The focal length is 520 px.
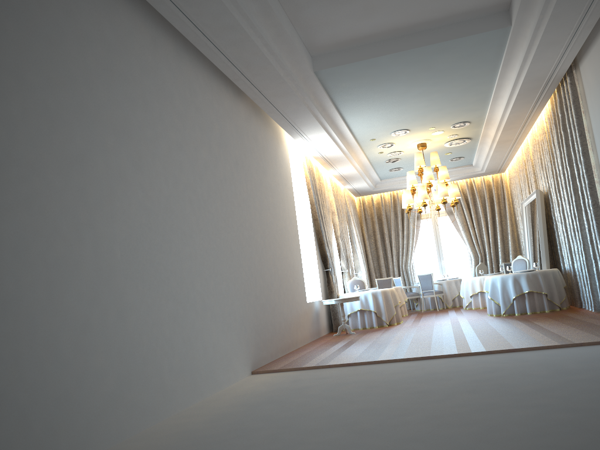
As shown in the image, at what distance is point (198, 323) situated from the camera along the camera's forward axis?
574 centimetres

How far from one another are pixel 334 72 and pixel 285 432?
590cm

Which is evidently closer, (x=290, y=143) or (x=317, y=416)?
(x=317, y=416)

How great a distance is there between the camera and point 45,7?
406 centimetres

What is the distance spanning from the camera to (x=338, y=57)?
797 cm

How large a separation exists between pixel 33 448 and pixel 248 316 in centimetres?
404

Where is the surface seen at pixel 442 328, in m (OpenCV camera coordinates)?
(2.67, 1.93, 9.71)

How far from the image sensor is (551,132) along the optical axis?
1069 centimetres

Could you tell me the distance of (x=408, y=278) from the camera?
685 inches

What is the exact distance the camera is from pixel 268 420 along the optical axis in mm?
4270

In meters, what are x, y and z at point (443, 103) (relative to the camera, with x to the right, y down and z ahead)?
(2.83, -2.40, 10.26)

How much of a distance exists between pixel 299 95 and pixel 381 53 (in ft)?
4.74

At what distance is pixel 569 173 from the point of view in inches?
378

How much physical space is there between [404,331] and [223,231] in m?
4.75

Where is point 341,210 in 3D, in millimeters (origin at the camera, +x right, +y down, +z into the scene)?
(1216, -417, 15078)

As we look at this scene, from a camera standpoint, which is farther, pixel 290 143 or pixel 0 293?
pixel 290 143

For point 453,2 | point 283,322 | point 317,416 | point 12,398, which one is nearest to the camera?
point 12,398

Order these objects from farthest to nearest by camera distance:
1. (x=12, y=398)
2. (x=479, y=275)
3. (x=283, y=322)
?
(x=479, y=275) > (x=283, y=322) > (x=12, y=398)

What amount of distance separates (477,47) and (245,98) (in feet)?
12.2

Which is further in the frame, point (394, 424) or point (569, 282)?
point (569, 282)

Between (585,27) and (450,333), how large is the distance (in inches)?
195

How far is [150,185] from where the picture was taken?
5205mm

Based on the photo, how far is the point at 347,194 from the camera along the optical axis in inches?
656
